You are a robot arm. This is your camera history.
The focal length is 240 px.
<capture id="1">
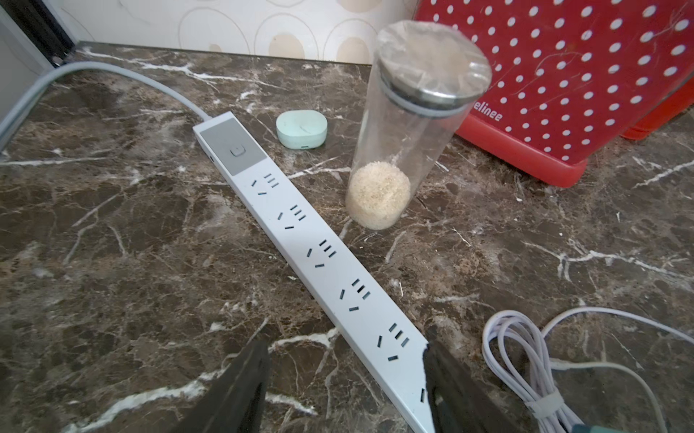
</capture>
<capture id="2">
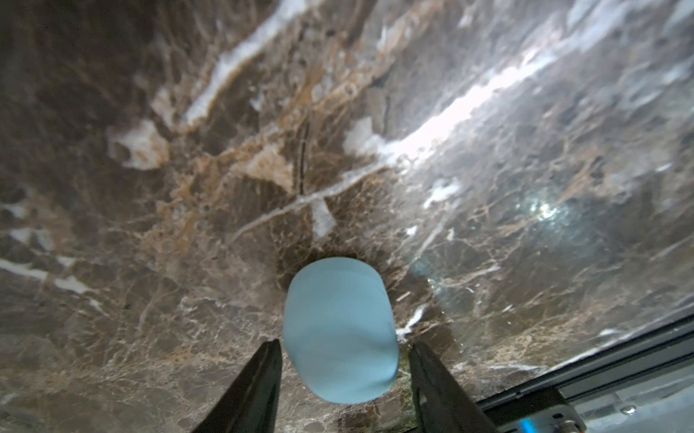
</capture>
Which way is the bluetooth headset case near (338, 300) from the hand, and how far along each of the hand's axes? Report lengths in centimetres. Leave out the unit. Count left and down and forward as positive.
[+0.2, -3.0, -0.3]
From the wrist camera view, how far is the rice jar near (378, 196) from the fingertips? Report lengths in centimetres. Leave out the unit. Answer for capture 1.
13.7
